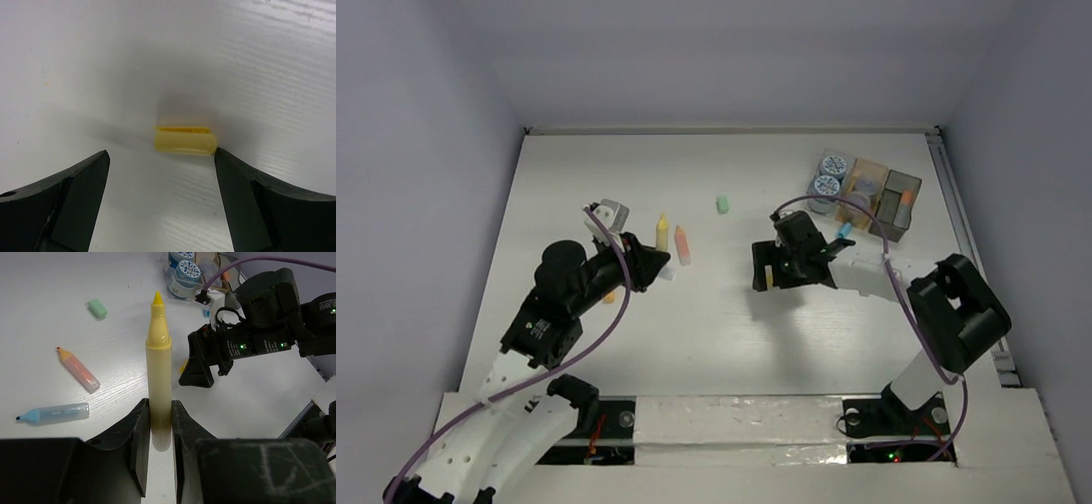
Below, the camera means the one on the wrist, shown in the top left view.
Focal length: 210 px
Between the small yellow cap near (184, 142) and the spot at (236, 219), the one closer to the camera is the spot at (236, 219).
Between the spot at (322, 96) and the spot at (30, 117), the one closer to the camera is the spot at (322, 96).
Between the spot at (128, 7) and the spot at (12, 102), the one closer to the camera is the spot at (128, 7).
